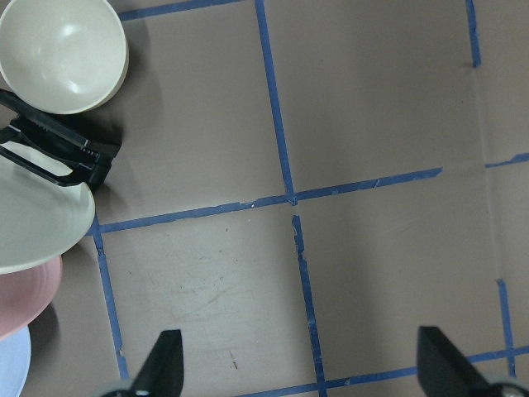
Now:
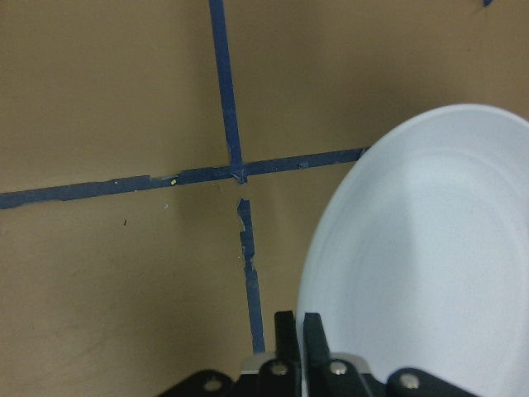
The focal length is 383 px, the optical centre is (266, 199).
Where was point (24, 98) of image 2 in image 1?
[176, 165]
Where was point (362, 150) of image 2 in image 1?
[377, 180]
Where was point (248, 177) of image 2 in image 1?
[298, 201]
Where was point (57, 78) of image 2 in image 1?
[191, 153]
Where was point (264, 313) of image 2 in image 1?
[313, 288]
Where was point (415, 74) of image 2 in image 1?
[415, 125]
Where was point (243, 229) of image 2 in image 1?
[296, 234]
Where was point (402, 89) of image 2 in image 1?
[405, 136]
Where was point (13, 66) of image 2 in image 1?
[170, 149]
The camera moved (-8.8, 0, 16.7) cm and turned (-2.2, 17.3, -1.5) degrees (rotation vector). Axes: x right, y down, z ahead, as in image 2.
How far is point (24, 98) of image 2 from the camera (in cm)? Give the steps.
Match in image 1: (176, 165)
Lens distortion: small
Corrected for the turn = (176, 165) rotated by (2.2, -17.3, 1.5) degrees = (41, 140)
Shift in y = 140 - 98 = 42 px
Pixels from centre = 140 - 199 = -59 px
Depth = (focal length * move down - pixels from centre * move ahead) / shift = (383 * 0 - (-59) * 16.7) / 42 = (0 - (-985.3)) / 42 = 985.3 / 42 = 23.5 cm
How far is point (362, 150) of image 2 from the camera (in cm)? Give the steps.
Match in image 1: (377, 180)
Lens distortion: small
Corrected for the turn = (377, 180) rotated by (2.2, -17.3, 1.5) degrees = (259, 167)
Shift in x = 259 - 362 = -103 px
Pixels from centre = 259 - 266 = -7 px
Depth = (focal length * move right - pixels from centre * move ahead) / shift = (383 * (-8.8) - (-7) * 16.7) / (-103) = (-3370.4 - (-116.9)) / (-103) = -3253.5 / (-103) = 31.6 cm
